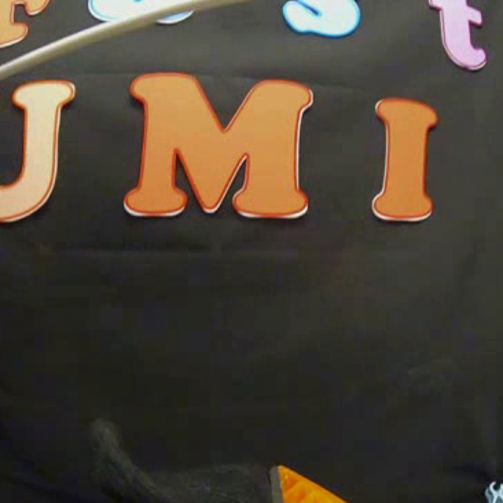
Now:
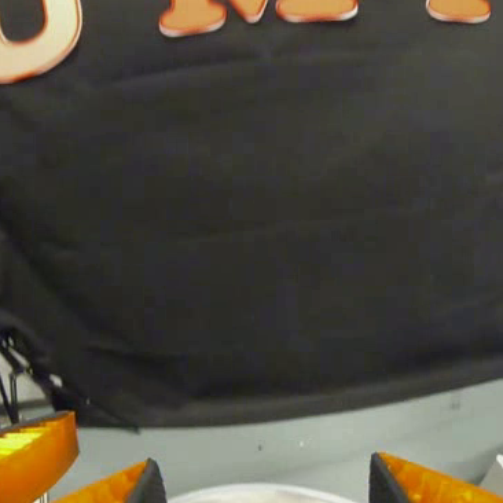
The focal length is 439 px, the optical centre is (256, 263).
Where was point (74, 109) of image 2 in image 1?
[33, 264]
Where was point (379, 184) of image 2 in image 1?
[303, 373]
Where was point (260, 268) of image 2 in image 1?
[181, 439]
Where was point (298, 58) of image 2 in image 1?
[246, 253]
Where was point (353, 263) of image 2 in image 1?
[270, 442]
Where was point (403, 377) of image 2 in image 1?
out of view
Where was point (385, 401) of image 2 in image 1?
out of view
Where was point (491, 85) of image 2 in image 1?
[422, 282]
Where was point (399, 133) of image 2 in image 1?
[327, 328]
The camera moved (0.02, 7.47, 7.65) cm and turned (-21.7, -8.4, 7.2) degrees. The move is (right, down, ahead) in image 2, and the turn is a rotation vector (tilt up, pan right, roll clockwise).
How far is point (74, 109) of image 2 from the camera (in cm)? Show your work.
Same point in image 1: (33, 264)
Lens distortion: too large to triangulate
Depth by eye ≈ 75.1 cm
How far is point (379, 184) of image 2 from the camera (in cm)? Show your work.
Same point in image 1: (303, 373)
Lens distortion: too large to triangulate
Depth by eye ≈ 86.5 cm
